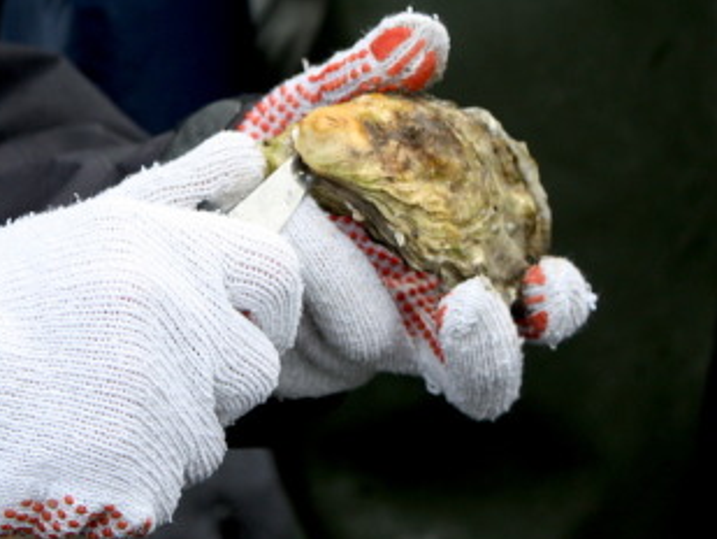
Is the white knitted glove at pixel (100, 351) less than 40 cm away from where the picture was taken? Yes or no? No
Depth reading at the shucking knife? Roughly 64.2 cm
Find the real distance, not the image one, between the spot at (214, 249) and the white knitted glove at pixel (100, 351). Roughly 5.0 cm
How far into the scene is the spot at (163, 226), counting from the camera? Roughly 59.8 cm
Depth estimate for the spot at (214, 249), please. Roughly 59.8 cm
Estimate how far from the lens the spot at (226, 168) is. Roughly 62.5 cm
